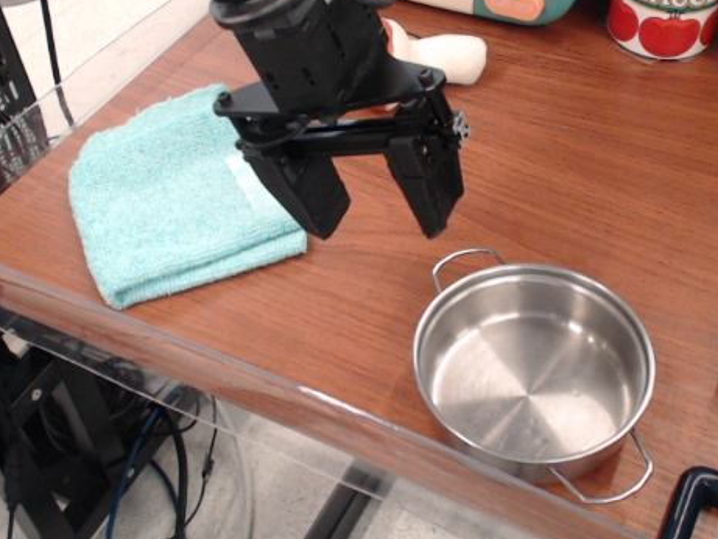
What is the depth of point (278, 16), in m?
0.308
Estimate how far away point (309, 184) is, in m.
0.383
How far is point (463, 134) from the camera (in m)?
0.339
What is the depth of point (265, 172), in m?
0.371
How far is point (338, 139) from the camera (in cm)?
35.7
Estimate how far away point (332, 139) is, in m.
0.358
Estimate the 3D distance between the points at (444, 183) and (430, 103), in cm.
4.6
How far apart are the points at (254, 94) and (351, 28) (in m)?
0.050
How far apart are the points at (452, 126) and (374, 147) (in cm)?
3.6
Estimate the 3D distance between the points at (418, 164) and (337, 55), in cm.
4.8
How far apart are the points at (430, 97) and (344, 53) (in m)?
0.037
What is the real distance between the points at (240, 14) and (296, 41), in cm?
2.1
